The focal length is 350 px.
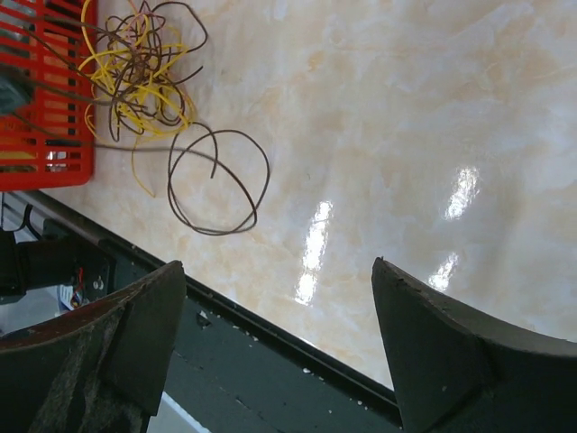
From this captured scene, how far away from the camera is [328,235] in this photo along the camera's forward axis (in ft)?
0.85

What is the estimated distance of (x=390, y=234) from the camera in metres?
0.23

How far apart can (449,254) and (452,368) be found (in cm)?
14.4

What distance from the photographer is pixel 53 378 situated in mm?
62

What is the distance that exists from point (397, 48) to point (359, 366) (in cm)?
21.5

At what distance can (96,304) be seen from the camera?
9.5 centimetres

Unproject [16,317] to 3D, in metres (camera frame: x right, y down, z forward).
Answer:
(-0.503, 0.182, 0.647)

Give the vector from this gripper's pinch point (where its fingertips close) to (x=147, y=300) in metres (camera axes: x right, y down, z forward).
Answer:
(-0.038, 0.004, -0.044)

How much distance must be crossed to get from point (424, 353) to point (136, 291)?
0.273ft

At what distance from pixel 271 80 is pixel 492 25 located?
0.15m

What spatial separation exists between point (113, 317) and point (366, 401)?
21.6 cm

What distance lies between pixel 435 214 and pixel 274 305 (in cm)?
14.8

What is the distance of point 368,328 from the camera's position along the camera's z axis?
9.61 inches

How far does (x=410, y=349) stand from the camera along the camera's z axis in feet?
0.34

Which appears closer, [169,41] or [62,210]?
[169,41]

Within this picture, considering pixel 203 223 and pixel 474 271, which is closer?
pixel 474 271

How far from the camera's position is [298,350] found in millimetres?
281

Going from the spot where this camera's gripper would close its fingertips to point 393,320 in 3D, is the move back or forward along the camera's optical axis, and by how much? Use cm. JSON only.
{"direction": "back", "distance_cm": 2.8}

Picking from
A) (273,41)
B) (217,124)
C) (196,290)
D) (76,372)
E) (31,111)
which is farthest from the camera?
(31,111)

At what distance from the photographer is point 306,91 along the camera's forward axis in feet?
0.86

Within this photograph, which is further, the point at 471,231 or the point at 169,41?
the point at 169,41

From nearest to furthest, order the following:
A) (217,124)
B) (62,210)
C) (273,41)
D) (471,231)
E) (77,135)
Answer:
1. (471,231)
2. (273,41)
3. (217,124)
4. (77,135)
5. (62,210)

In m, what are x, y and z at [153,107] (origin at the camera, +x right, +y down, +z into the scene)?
(-0.143, -0.119, 0.374)

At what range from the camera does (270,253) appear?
0.957 ft

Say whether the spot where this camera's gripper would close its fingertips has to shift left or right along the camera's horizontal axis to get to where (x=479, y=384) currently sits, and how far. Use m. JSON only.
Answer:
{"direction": "right", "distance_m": 0.041}

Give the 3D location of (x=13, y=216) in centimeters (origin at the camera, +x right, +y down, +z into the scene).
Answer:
(-50.4, -0.5, 64.1)

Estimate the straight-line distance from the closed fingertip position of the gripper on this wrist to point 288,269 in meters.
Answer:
0.13
